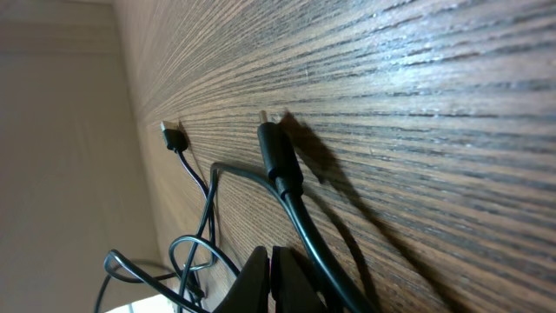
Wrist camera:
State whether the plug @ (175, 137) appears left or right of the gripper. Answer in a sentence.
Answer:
To grasp the plug @ (175, 137), the jaws have to slide left.
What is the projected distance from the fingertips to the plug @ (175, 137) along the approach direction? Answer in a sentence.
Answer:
The forward offset of the plug @ (175, 137) from the gripper's fingertips along the approach axis is 11.6 centimetres.
